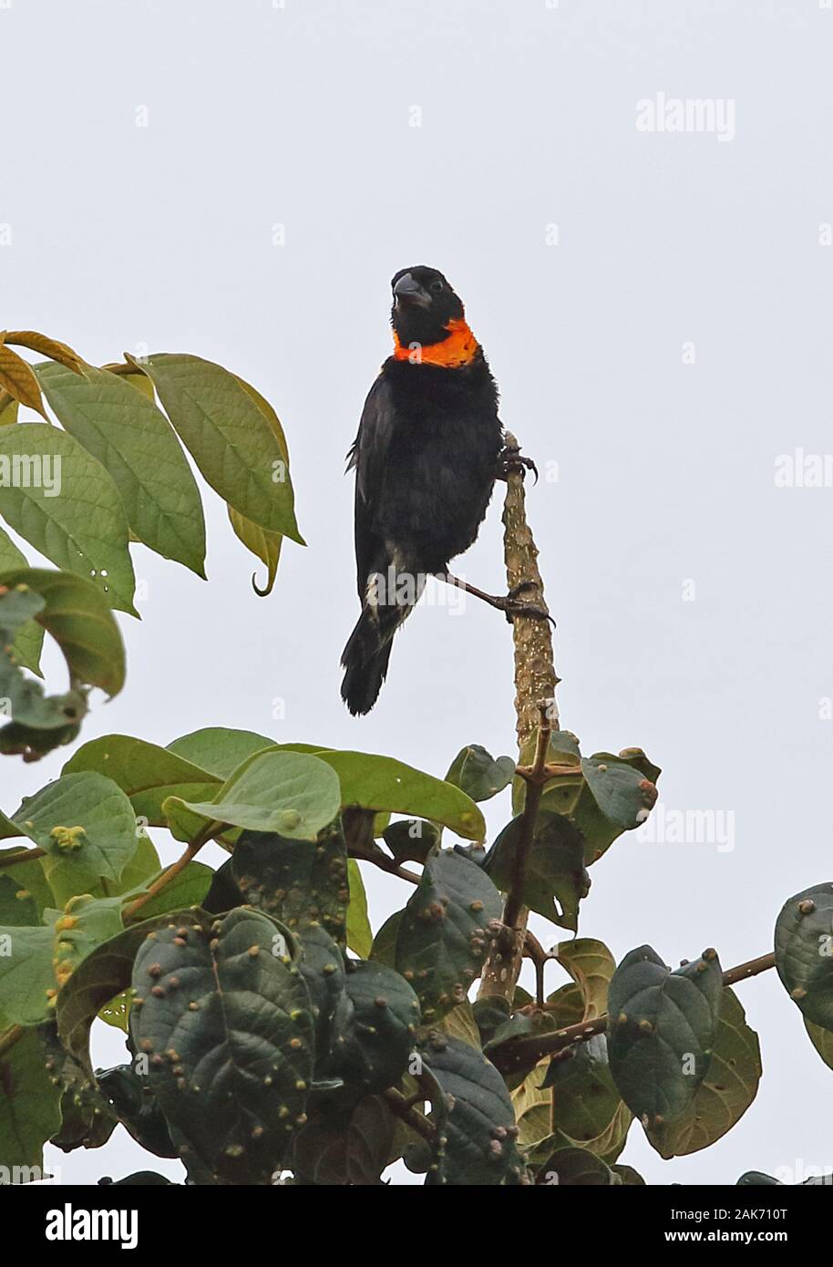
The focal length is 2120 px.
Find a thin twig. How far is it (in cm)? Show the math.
Location: (590, 1029)
Opposite edges: (491, 1062), (773, 961)
Apparent size = sqrt((773 - 491)**2 + (1062 - 961)**2) = 300 px
True size ~ 12.0 cm
Depth = focal length * true size / apparent size = 2120 * 12.0 / 300 = 84.8 cm
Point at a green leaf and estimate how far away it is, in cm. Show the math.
Location: (224, 1042)
Opposite edges: (214, 922), (247, 1181)
Apparent size = sqrt((247 - 214)**2 + (1181 - 922)**2) = 261 px
True size ~ 9.0 cm
Depth = focal length * true size / apparent size = 2120 * 9.0 / 261 = 73.1 cm
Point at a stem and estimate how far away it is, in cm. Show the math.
Location: (526, 701)
Opposite edges: (510, 1000), (516, 442)
Apparent size = sqrt((516 - 510)**2 + (1000 - 442)**2) = 558 px
True size ~ 25.5 cm
Depth = focal length * true size / apparent size = 2120 * 25.5 / 558 = 96.9 cm
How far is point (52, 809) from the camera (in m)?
0.802
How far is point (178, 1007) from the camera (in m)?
0.740
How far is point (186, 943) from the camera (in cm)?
75.0
